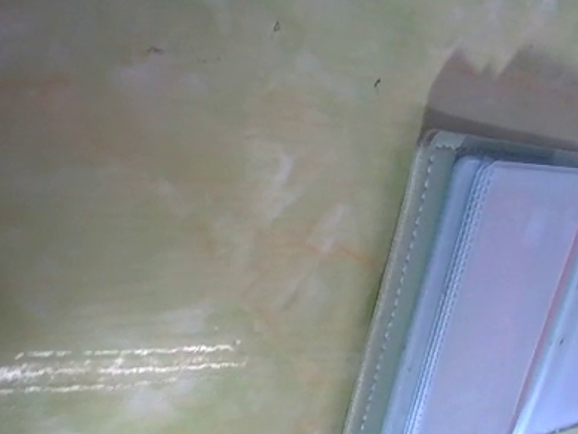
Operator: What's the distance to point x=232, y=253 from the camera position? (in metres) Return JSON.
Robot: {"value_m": 0.121}
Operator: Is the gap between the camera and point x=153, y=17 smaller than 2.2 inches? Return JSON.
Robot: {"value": false}
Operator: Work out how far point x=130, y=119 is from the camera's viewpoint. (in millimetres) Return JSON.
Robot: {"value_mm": 100}
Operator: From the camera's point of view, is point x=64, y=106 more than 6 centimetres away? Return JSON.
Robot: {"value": true}
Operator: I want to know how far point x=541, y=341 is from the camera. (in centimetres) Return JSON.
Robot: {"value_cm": 18.4}
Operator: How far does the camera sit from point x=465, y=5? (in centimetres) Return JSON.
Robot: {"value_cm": 13.7}
